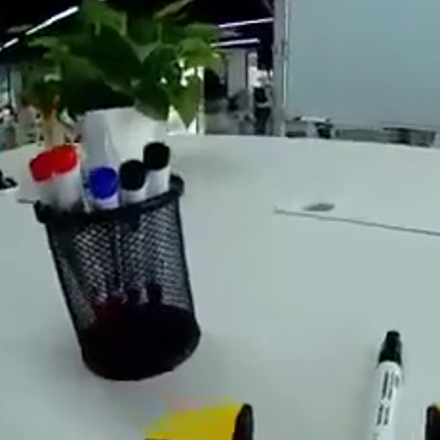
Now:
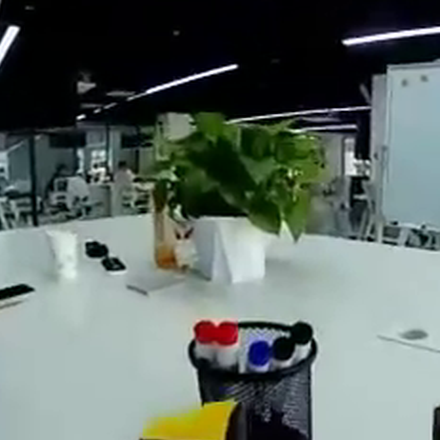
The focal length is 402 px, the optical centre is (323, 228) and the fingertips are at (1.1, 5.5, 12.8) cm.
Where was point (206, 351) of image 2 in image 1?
[46, 193]
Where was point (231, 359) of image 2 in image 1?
[72, 194]
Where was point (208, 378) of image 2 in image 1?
[55, 232]
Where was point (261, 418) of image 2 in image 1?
[136, 297]
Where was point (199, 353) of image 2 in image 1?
[41, 201]
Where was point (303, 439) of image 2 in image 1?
[187, 316]
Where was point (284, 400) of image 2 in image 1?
[154, 262]
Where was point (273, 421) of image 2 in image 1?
[151, 302]
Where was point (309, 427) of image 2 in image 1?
[189, 297]
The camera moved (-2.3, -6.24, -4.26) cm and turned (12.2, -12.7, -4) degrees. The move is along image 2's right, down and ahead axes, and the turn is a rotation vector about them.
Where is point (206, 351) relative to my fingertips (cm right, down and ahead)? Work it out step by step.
Match in image 1: (46, 193)
Lens distortion: too large to triangulate
Depth by eye ≈ 22.4 cm
Right of the camera ≈ -7.0 cm
Down from the camera ≈ 7.3 cm
Offset = (right, down, depth) - fingertips = (-7.0, 7.3, 22.4) - (1.1, 5.5, 12.8) = (-8.1, 1.8, 9.6) cm
Between the fingers? no
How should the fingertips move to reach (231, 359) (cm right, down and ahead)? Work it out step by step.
Match in image 1: (72, 194)
Lens distortion: too large to triangulate
Depth by eye ≈ 22.2 cm
Right of the camera ≈ -5.4 cm
Down from the camera ≈ 7.7 cm
Offset = (right, down, depth) - fingertips = (-5.4, 7.7, 22.2) - (1.1, 5.5, 12.8) = (-6.5, 2.2, 9.4) cm
Between the fingers? no
